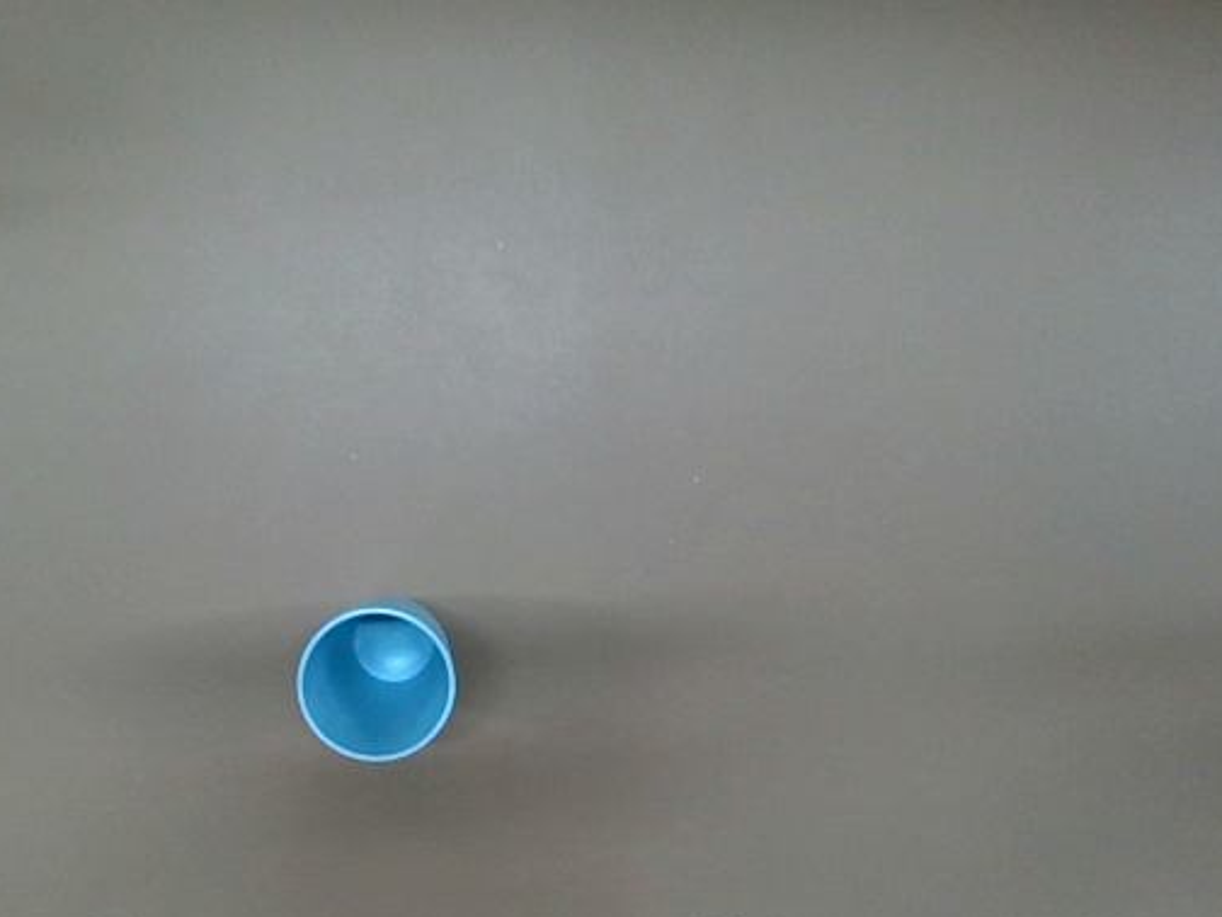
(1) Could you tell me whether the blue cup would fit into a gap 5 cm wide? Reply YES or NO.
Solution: NO
